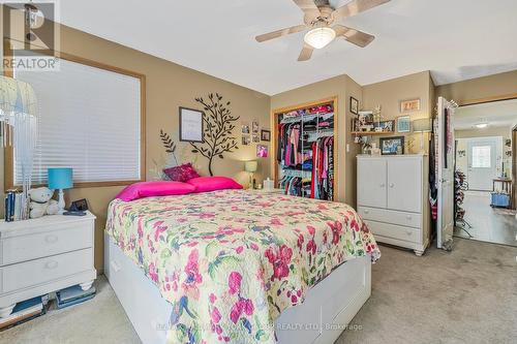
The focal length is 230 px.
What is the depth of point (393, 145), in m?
3.576
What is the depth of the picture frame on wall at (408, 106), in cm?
339.4
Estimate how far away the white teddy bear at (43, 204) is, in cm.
192.9
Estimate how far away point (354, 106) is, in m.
3.654
